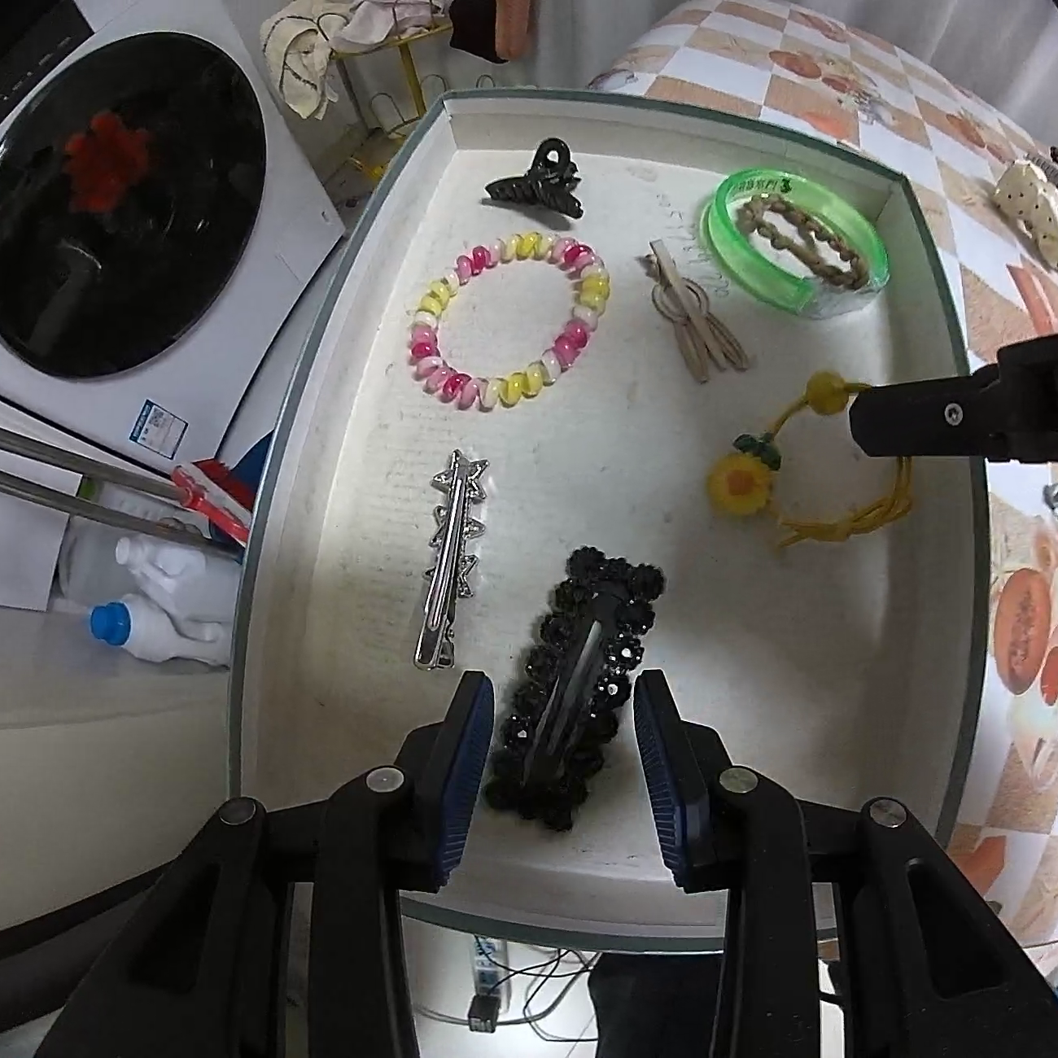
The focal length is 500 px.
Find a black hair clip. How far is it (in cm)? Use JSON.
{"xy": [588, 648], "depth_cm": 13.5}
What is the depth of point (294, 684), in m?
0.142
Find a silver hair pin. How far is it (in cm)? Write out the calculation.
Location: (461, 479)
Endpoints: (441, 666), (462, 453)
Apparent span = sqrt((462 - 441)^2 + (666 - 453)^2) = 214 px
Real span ≈ 6.5 cm
Distance from the camera = focal length * real span / apparent span = 500 * 6.5 / 214 = 15.2 cm
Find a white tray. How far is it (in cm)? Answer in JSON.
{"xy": [828, 662], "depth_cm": 14.1}
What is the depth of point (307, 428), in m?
0.134
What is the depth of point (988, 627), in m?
0.109
